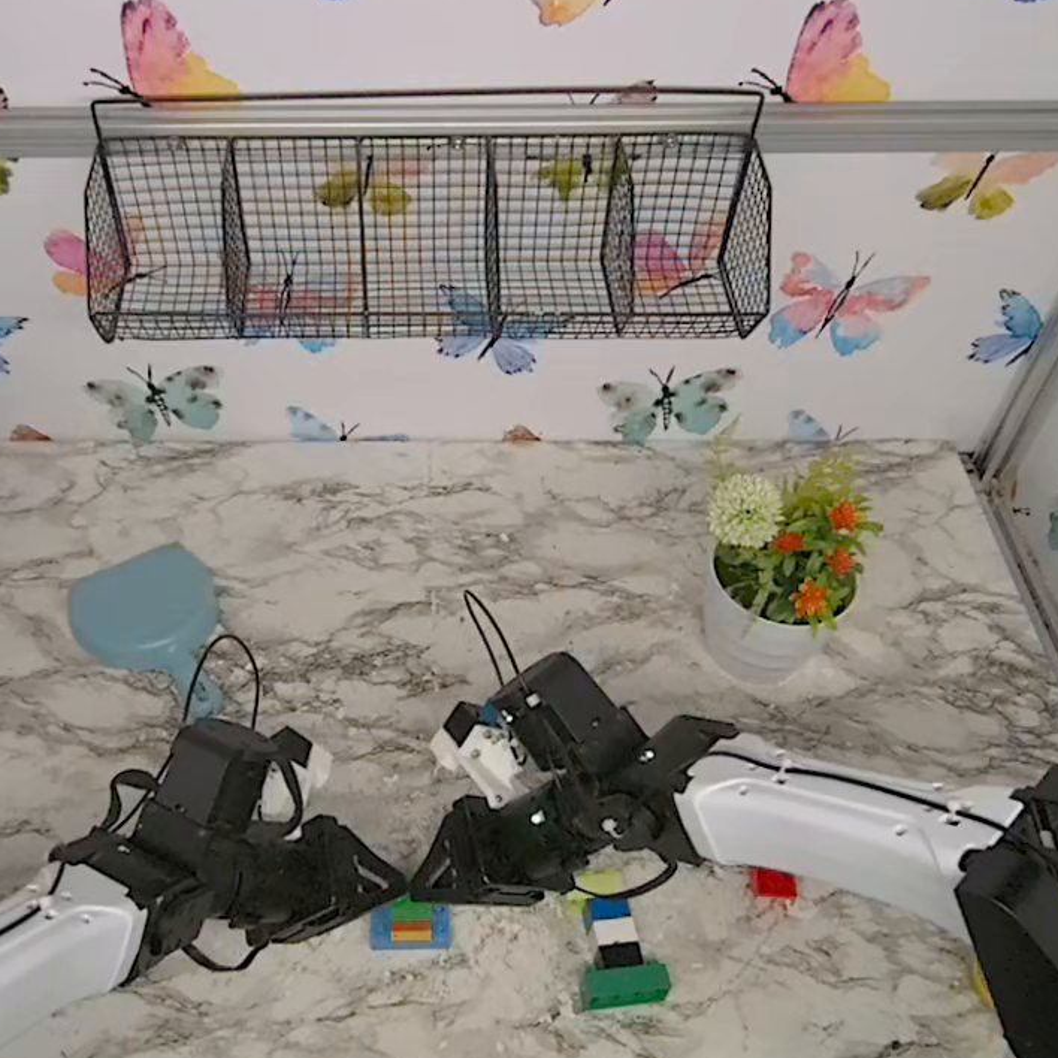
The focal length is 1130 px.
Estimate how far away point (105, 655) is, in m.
1.079
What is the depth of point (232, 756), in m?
0.696
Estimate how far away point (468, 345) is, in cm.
116.8
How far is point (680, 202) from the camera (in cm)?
98.4
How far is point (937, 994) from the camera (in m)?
0.873
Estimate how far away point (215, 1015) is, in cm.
86.5
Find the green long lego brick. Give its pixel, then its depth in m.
(607, 985), 0.858 m
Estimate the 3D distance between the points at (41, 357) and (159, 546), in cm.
23.6
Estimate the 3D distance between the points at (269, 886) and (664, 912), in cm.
35.3
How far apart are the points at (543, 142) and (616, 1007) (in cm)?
70.1
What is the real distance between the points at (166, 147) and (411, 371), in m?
0.364
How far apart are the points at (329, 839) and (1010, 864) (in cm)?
42.5
